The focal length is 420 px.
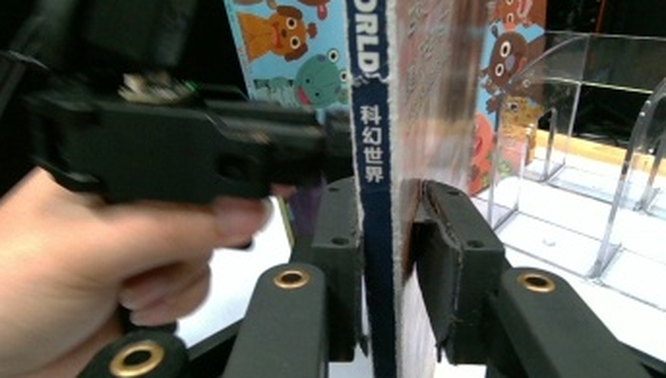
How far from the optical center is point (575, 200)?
13.69 inches

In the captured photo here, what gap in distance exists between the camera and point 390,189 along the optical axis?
0.073 meters

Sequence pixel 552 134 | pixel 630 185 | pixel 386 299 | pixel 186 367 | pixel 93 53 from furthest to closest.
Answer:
pixel 552 134 > pixel 630 185 > pixel 93 53 > pixel 386 299 > pixel 186 367

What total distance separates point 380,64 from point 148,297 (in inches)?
5.45

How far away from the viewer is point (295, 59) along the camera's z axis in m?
0.239

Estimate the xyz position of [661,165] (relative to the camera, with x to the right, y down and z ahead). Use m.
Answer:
(0.250, -0.018, 0.306)

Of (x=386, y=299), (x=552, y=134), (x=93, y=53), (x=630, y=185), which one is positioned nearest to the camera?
(x=386, y=299)

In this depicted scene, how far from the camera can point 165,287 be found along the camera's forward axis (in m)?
0.165

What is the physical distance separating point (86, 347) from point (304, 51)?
17.7 centimetres

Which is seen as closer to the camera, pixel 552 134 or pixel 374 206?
pixel 374 206

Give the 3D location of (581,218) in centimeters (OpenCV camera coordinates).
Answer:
(20.1, 2.3, 32.6)

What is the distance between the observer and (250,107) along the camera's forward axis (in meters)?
0.186

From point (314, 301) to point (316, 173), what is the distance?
0.086 meters

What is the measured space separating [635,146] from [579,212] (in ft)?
0.420

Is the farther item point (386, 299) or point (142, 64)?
point (142, 64)

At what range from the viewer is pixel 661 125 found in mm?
247

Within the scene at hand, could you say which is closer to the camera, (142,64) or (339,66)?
(142,64)

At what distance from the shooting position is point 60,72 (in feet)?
0.467

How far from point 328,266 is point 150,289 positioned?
112 millimetres

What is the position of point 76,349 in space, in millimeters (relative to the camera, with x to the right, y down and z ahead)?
(-95, 60, 159)

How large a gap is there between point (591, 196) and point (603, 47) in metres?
0.121

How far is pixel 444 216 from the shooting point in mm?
89

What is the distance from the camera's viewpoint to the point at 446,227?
0.085 meters
